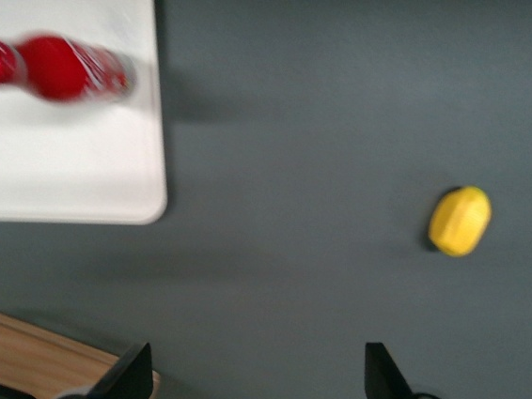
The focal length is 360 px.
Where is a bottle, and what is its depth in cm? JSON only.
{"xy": [60, 69], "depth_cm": 25.5}
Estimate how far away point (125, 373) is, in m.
0.117
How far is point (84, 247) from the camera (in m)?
0.435
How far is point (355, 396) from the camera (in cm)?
52.6
